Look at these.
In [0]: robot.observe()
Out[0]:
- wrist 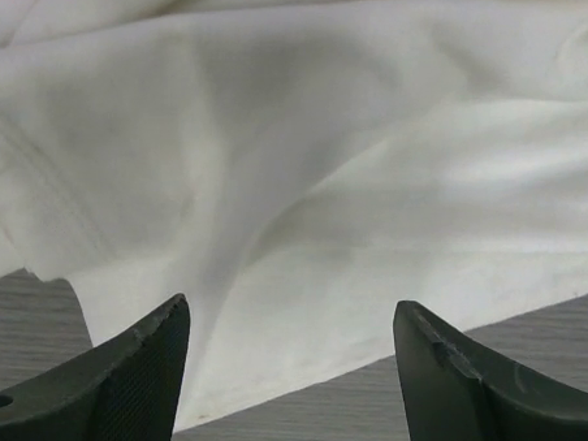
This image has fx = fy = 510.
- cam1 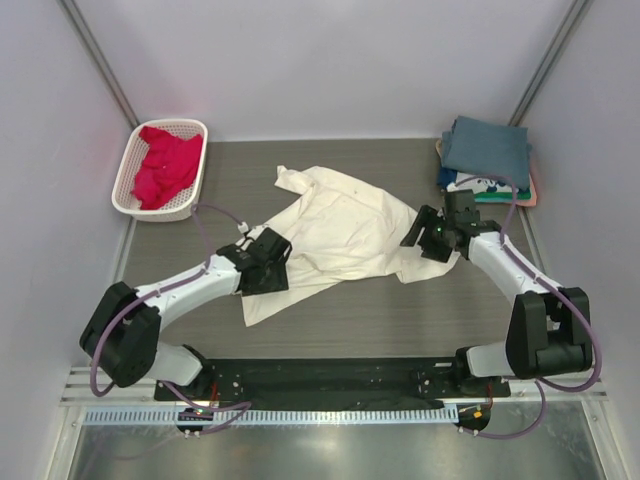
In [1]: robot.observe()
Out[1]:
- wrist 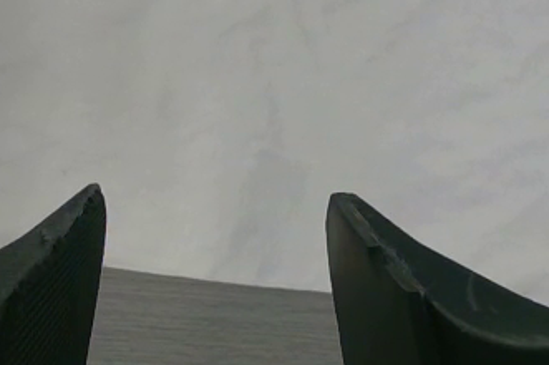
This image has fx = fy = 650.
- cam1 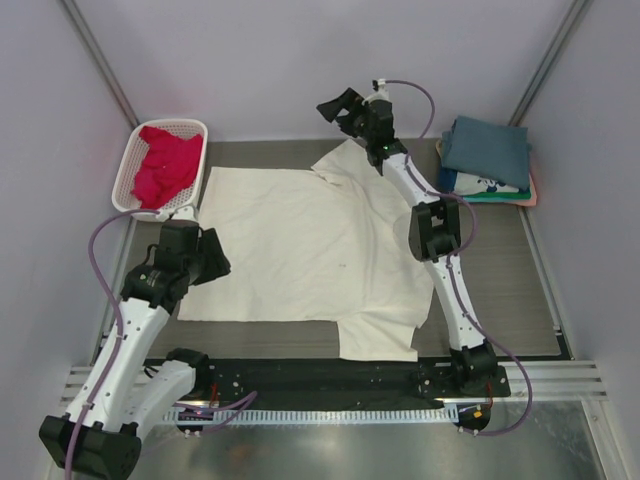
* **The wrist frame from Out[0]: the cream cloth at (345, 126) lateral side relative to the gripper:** right
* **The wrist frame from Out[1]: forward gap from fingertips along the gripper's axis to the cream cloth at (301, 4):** 16 centimetres
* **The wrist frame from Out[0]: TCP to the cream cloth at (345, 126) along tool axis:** 5 centimetres
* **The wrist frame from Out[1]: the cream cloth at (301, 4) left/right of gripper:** right
